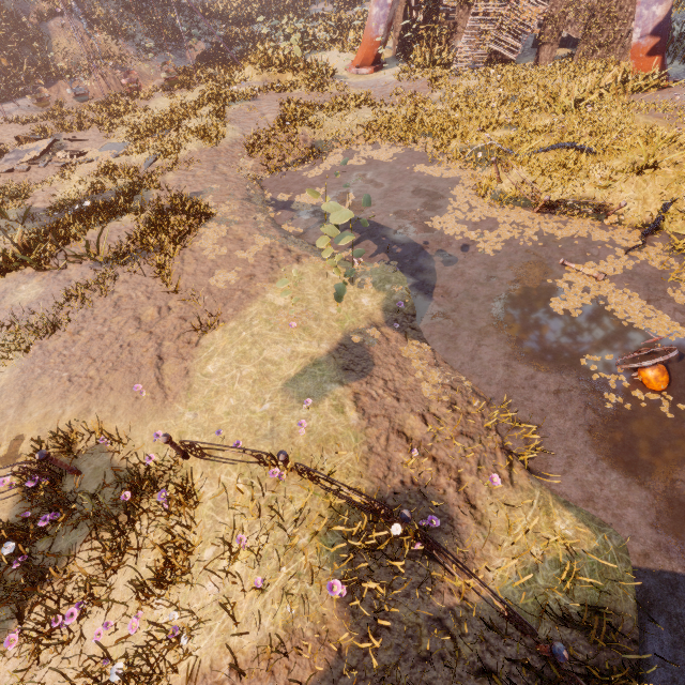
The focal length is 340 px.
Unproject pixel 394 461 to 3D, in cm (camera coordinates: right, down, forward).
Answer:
(95, 219, 627)

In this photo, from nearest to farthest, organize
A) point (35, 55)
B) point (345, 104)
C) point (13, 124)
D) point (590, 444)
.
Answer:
point (590, 444) < point (345, 104) < point (13, 124) < point (35, 55)

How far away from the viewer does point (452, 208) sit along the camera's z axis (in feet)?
38.8

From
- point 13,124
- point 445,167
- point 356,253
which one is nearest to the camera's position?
point 356,253

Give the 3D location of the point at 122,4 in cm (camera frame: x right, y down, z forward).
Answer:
(-1871, -2873, 2914)

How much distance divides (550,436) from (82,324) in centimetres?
1102

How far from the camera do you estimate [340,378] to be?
7332 mm

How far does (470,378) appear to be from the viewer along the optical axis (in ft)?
24.5

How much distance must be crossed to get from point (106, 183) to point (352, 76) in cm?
1672

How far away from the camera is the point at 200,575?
4.86 meters

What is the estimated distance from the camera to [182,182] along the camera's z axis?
13484 millimetres

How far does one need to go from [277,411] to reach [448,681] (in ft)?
14.7

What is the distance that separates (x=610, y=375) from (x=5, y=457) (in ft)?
40.2

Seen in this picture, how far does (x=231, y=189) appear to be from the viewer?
12883 millimetres

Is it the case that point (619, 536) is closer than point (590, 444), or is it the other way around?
point (619, 536)

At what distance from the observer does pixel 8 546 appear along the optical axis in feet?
17.1

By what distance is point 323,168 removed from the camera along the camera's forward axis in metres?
14.5

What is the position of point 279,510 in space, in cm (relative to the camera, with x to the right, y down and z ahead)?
(-96, 257, 525)

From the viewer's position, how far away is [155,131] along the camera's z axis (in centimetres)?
1745

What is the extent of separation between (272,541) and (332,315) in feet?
17.1

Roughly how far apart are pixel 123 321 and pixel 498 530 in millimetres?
9307

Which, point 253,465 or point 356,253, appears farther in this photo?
point 356,253

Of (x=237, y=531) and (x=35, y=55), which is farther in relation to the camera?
(x=35, y=55)
